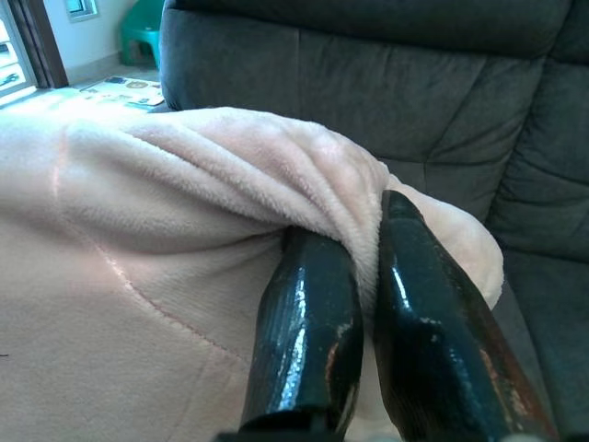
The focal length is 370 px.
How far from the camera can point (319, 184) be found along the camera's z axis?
0.07 meters

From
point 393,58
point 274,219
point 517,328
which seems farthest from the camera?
point 393,58

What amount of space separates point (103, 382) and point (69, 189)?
4.7 cm

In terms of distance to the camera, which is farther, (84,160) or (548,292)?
(548,292)

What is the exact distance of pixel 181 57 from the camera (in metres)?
0.67

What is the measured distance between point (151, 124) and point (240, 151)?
0.02 metres

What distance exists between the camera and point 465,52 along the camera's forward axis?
2.005ft

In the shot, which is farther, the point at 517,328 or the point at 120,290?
the point at 517,328

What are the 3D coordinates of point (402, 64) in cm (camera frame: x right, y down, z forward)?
(18.6, -25.0, 61.9)

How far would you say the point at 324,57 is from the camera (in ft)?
2.07

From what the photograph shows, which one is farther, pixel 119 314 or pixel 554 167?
pixel 554 167

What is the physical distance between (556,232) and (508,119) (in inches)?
8.83

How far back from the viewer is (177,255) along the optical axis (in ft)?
0.28

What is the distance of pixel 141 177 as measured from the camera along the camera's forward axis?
0.264ft

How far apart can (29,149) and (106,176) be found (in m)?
0.02

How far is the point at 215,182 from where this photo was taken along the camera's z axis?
0.08 metres

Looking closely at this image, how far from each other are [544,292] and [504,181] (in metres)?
0.20

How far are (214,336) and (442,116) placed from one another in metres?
0.64

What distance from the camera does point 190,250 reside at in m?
0.08

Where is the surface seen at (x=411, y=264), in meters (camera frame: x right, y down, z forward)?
(0.020, 0.009, 0.062)

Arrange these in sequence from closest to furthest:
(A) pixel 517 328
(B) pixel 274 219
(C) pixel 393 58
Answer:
(B) pixel 274 219 < (A) pixel 517 328 < (C) pixel 393 58

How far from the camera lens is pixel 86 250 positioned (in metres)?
0.09

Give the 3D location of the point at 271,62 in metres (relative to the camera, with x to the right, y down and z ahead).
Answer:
(-0.036, -0.263, 0.642)
